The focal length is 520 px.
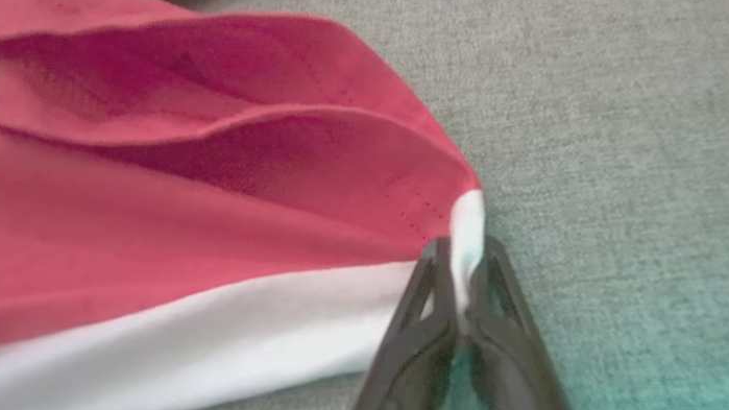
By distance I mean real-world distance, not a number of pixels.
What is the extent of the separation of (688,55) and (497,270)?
0.08 meters

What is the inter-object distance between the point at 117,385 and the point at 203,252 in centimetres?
2.8

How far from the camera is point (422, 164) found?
0.10 metres

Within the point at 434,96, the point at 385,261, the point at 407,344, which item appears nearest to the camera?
the point at 407,344

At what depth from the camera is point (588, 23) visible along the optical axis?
0.419 feet

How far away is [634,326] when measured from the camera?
3.24 inches

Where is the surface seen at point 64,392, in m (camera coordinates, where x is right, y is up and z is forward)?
(-0.054, -0.034, 0.102)

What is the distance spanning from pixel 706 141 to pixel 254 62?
0.10 metres

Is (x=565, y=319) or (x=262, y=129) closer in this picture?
(x=565, y=319)

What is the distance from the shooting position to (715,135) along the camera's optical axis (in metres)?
0.10

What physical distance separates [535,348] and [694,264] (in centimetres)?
4.0

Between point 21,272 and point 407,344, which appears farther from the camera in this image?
point 21,272

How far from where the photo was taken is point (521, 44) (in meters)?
0.13

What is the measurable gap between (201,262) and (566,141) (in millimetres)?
80

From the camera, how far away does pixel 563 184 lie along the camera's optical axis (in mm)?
101

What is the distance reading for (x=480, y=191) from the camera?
0.327 ft

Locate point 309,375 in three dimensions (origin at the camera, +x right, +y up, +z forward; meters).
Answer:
(-0.010, -0.030, 0.094)

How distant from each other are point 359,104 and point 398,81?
10 mm

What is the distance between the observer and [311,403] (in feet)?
0.30

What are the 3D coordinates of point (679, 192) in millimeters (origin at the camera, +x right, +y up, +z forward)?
(62, 3, 93)

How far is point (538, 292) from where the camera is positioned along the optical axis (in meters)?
0.09

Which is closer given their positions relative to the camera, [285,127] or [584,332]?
[584,332]

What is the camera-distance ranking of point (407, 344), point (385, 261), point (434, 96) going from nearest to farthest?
1. point (407, 344)
2. point (385, 261)
3. point (434, 96)
